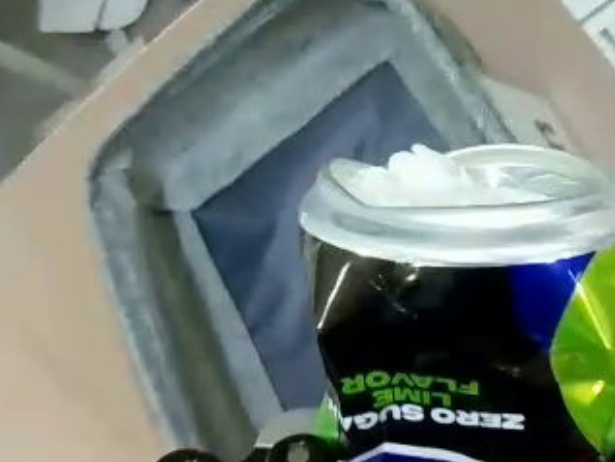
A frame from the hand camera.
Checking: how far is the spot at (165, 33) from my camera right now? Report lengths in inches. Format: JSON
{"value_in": 20.0}
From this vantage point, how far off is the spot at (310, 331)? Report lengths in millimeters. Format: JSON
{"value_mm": 400}
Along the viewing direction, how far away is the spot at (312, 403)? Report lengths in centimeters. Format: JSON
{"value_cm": 39.1}
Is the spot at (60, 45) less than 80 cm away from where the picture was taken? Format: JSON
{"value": false}
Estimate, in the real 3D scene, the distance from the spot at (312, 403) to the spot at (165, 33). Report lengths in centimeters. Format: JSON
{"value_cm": 29.4}
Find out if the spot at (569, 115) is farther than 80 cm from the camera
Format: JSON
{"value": false}
